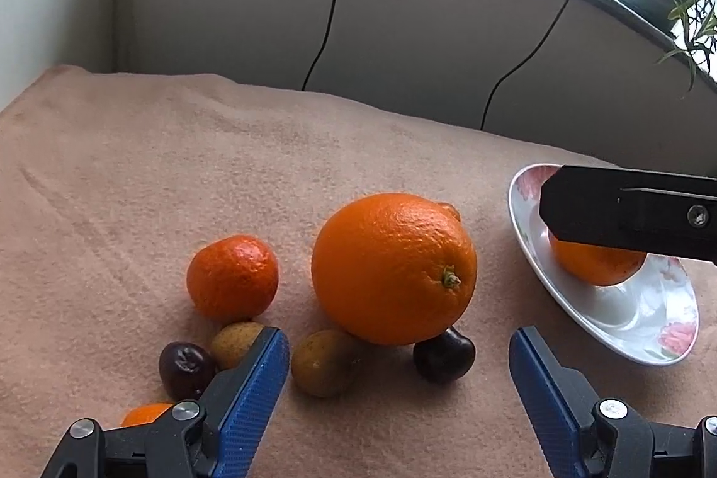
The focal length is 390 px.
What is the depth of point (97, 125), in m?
0.202
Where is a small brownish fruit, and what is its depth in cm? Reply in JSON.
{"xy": [235, 345], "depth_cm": 13.3}
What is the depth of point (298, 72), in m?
0.416
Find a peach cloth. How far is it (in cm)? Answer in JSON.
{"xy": [155, 165], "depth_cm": 19.8}
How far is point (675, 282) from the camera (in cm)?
24.9
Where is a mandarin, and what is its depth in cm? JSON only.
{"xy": [232, 277], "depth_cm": 13.7}
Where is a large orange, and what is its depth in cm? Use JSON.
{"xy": [395, 277], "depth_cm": 13.0}
